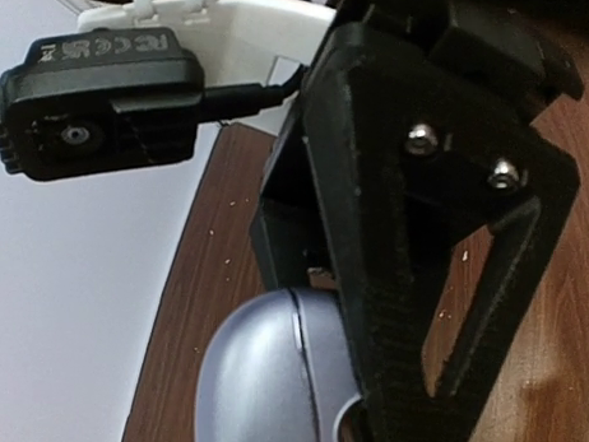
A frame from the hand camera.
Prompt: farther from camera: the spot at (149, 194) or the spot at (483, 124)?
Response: The spot at (149, 194).

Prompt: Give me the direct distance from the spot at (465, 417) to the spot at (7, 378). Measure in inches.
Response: About 25.9 inches.

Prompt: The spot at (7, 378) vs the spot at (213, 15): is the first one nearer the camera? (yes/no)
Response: No.

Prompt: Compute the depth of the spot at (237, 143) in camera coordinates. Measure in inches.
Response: About 31.6 inches.

